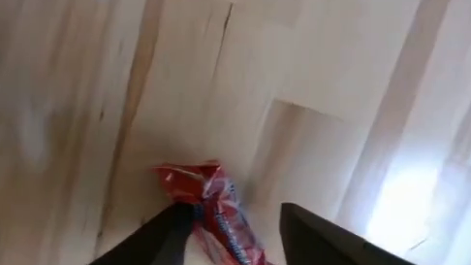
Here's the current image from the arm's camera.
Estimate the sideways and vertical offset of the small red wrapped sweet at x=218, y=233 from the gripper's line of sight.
6 mm left, 2 mm down

